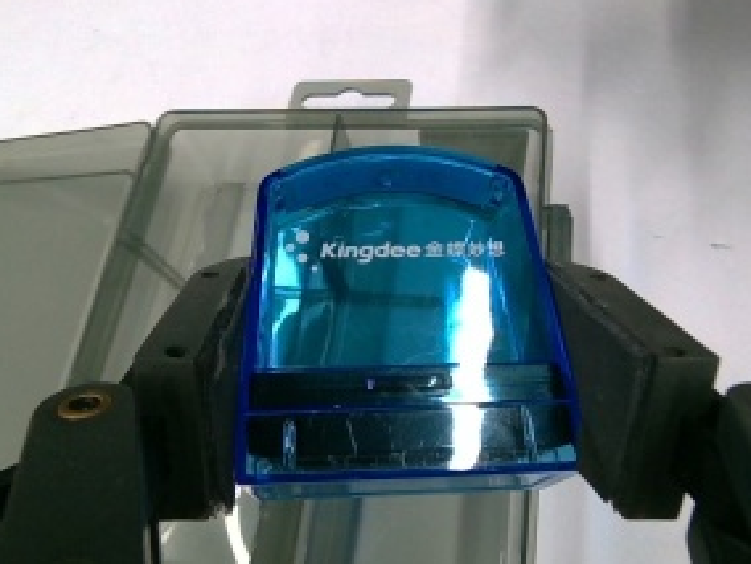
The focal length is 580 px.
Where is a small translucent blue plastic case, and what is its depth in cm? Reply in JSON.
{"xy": [408, 387], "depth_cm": 8.8}
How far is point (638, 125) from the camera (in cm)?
20.9
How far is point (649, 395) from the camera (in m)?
0.075
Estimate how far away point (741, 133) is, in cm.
20.0
